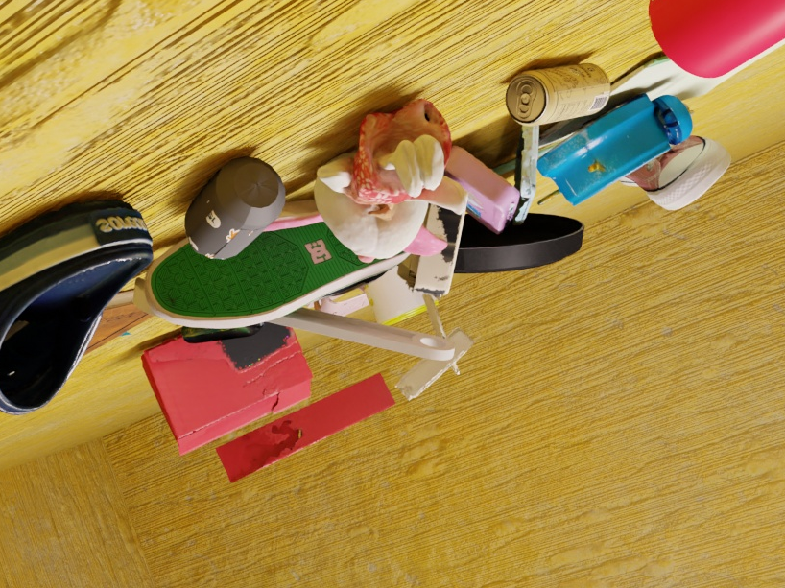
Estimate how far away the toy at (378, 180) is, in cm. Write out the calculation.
Edges: (285, 208), (466, 208)
Actual size across the view ≈ 12.5 cm
Size in the image = 466 - 285 = 181 px
Focal length ≈ 880 px
Distance = focal length · actual size / size in the image = 880 · 12.5 / 181 = 60.8 cm
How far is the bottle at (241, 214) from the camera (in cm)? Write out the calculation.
Edges: (193, 247), (273, 168)
Actual size across the view ≈ 7.3 cm
Size in the image = √((273 - 193)² + (247 - 168)²) = 112 px
Distance = focal length · actual size / size in the image = 880 · 7.3 / 112 = 57.4 cm
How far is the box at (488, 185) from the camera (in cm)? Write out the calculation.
Edges: (446, 165), (522, 222)
Actual size across the view ≈ 8.9 cm
Size in the image = √((522 - 446)² + (222 - 165)²) = 95 px
Distance = focal length · actual size / size in the image = 880 · 8.9 / 95 = 82.4 cm
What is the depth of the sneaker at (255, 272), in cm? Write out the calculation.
Edges: (135, 296), (407, 254)
Actual size across the view ≈ 22.5 cm
Size in the image = √((407 - 135)² + (296 - 254)²) = 275 px
Distance = focal length · actual size / size in the image = 880 · 22.5 / 275 = 72.0 cm
